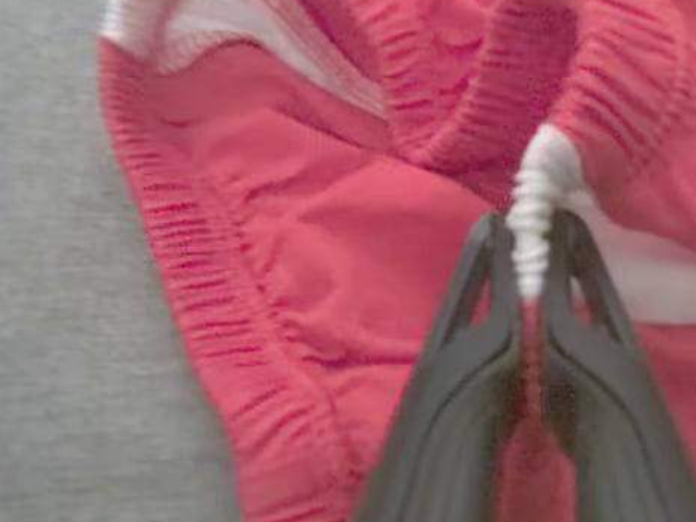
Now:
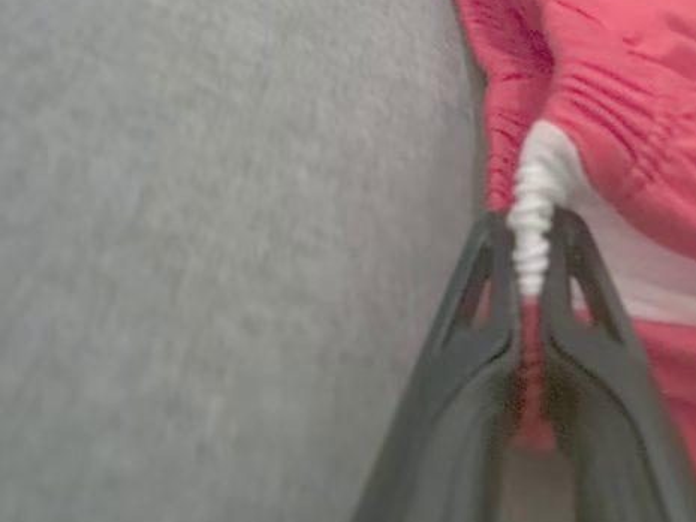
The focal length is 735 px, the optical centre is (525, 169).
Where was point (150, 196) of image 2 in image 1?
out of view
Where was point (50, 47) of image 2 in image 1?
out of view
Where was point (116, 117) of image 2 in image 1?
out of view
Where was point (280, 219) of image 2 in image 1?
out of view
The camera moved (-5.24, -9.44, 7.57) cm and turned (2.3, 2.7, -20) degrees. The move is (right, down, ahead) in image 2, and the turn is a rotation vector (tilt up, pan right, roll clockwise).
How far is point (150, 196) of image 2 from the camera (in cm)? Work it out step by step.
In image 1: out of view, so can't triangulate
Estimated depth ≈ 11.1 cm
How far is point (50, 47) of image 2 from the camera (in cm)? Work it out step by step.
In image 1: out of view, so can't triangulate
Estimated depth ≈ 11.6 cm
